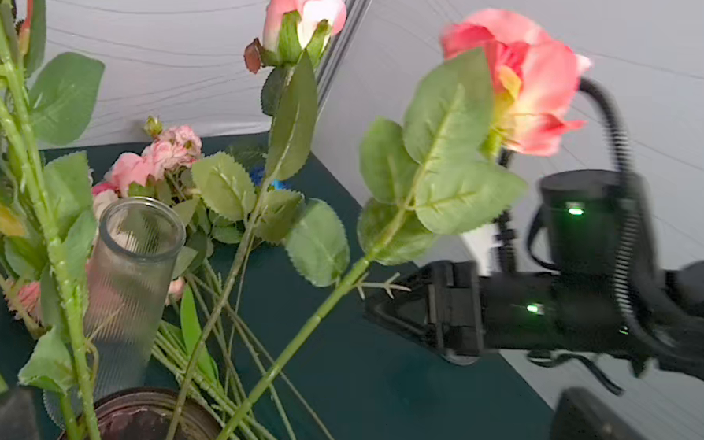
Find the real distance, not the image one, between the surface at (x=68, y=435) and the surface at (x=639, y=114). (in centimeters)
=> Estimated: 70.6 centimeters.
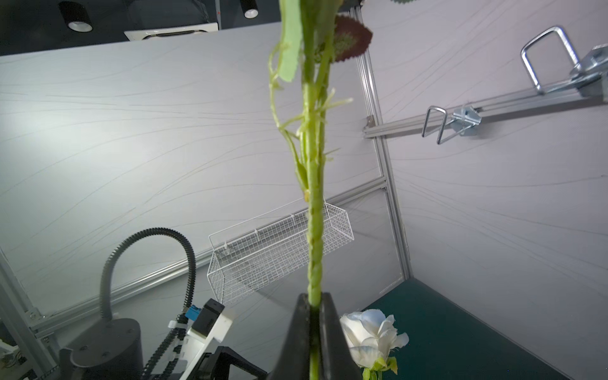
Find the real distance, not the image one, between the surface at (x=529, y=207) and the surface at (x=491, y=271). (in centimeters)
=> Estimated: 21.2 centimeters.
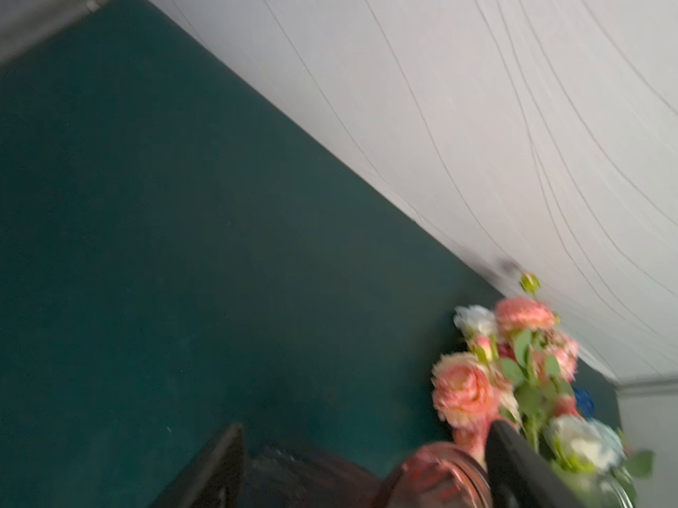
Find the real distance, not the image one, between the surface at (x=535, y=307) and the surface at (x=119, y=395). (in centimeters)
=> Estimated: 50.3 centimeters.
